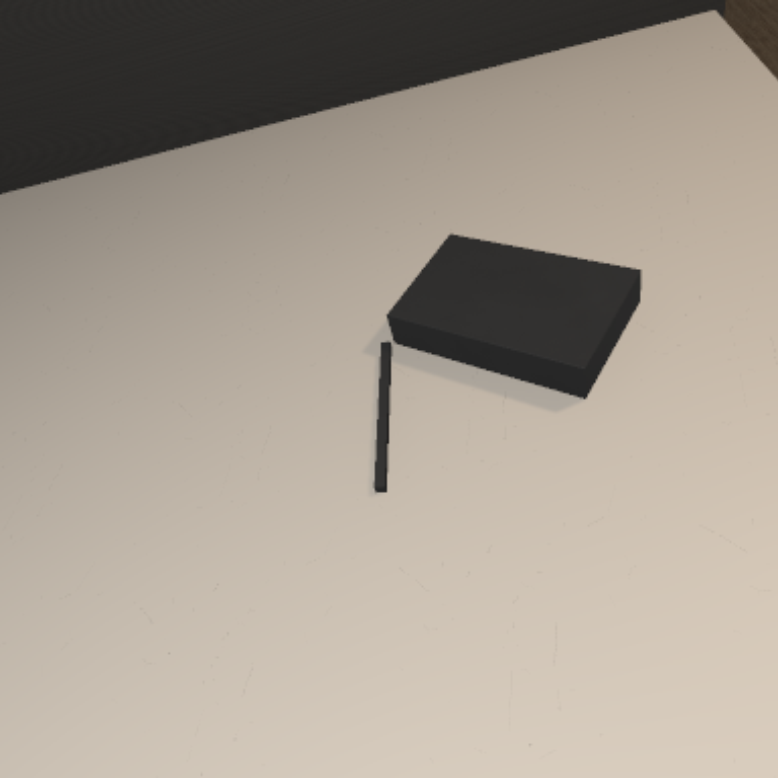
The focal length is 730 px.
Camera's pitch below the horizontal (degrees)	47
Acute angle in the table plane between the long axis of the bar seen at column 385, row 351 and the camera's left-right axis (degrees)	88
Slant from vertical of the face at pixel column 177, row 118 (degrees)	0
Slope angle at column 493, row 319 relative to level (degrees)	0
